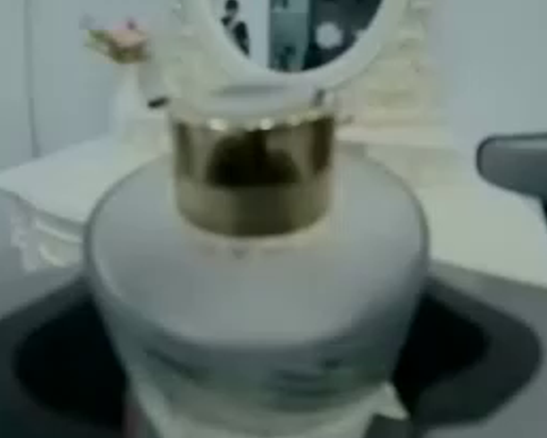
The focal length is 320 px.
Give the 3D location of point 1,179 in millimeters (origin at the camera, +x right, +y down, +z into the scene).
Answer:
(-541, -38, 529)

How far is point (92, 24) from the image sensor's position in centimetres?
61.6

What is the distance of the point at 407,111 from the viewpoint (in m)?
0.640

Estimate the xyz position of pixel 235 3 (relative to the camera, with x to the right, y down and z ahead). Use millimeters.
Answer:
(-89, -507, 639)

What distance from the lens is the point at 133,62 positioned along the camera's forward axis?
701mm

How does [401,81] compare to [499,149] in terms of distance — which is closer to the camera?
[499,149]

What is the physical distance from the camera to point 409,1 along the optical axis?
52.4 centimetres

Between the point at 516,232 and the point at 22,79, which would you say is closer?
the point at 516,232

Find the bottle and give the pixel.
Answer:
(256, 305)

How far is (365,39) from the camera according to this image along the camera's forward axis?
1.950 ft

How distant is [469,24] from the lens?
0.524 m

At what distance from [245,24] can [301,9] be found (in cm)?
14.2

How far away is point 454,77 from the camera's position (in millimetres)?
584

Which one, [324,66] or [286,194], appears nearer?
[286,194]

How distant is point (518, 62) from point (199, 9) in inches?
29.03

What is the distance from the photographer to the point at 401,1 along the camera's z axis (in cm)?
52.7

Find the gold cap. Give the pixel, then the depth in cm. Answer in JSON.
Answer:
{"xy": [256, 173], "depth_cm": 7.3}

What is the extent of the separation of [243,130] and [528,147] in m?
0.148

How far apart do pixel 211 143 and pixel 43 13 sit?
1.260 m
